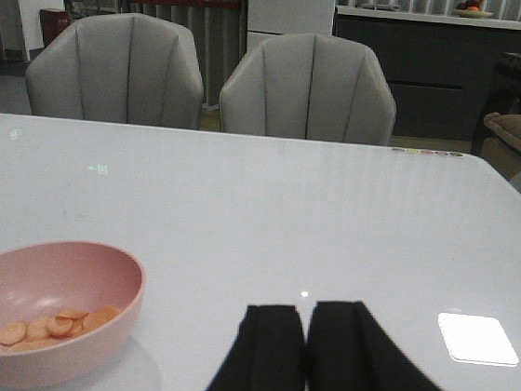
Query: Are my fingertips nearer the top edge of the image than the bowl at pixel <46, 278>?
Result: No.
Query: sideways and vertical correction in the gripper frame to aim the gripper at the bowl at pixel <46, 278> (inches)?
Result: Left 8.1in and down 4.4in.
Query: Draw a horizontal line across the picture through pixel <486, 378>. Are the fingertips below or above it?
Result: Above.
